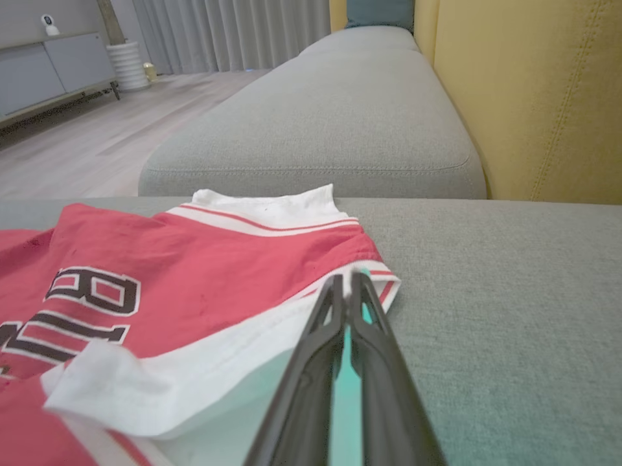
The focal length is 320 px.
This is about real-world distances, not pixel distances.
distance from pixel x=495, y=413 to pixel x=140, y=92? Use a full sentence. As the crow flies, pixel x=495, y=413 to pixel x=140, y=92 is 360.2 centimeters.
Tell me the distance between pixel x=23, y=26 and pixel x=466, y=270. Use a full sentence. The actual distance between pixel x=23, y=26 and pixel x=466, y=270 is close to 333.3 centimeters.
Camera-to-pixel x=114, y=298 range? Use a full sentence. The distance between the camera and pixel x=114, y=298 comes out to 18.8 centimeters.
